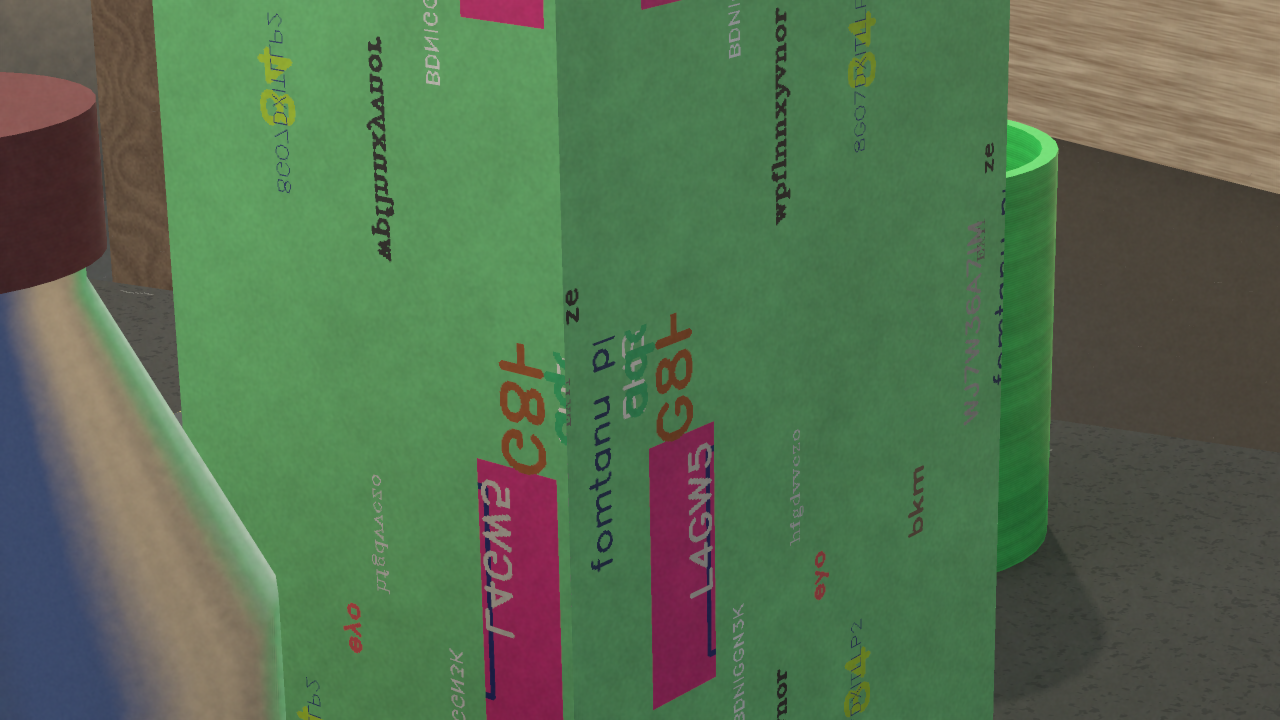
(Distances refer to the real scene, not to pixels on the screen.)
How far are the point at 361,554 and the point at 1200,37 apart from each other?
320.5 centimetres

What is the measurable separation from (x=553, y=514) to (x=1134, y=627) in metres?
0.214

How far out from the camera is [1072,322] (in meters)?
2.898

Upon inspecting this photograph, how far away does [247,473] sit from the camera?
354mm

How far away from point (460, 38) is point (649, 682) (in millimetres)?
82

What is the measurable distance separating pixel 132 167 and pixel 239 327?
1.909m

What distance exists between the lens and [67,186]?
233 mm

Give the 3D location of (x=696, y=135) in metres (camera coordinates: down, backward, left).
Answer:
(-0.026, -0.324, -0.007)

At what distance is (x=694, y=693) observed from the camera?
345 millimetres

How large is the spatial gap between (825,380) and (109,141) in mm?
1927

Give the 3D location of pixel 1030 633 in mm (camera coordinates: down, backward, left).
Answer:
(49, -505, -71)

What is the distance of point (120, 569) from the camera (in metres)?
0.234

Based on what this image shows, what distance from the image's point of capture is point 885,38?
351mm

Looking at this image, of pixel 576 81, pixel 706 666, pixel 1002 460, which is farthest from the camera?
pixel 1002 460

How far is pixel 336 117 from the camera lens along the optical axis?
32.7cm

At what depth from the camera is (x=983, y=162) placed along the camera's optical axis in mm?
374

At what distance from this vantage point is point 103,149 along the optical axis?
87.65 inches

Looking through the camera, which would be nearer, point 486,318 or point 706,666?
point 486,318

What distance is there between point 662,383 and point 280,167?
0.053 meters

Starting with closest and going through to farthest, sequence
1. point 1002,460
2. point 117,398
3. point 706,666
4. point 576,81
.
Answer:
1. point 117,398
2. point 576,81
3. point 706,666
4. point 1002,460

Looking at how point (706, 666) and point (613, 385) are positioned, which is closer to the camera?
point (613, 385)

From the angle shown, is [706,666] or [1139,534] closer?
[706,666]

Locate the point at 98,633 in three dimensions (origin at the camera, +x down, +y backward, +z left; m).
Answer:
(0.023, -0.231, 0.045)
